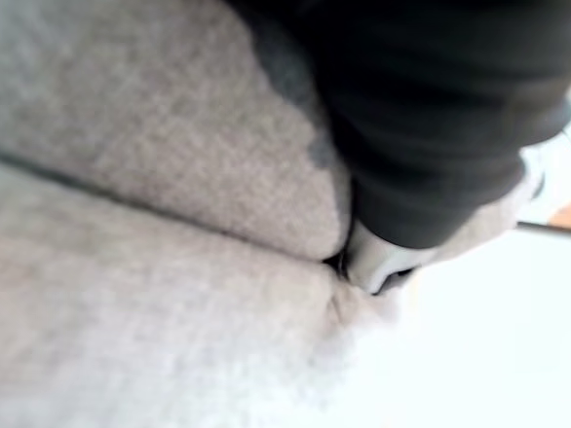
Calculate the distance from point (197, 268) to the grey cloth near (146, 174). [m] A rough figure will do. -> 0.02
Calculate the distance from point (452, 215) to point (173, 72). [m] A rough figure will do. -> 0.07
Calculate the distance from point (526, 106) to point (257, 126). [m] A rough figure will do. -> 0.05
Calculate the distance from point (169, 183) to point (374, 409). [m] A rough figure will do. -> 0.08
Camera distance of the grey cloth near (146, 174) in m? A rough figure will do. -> 0.06
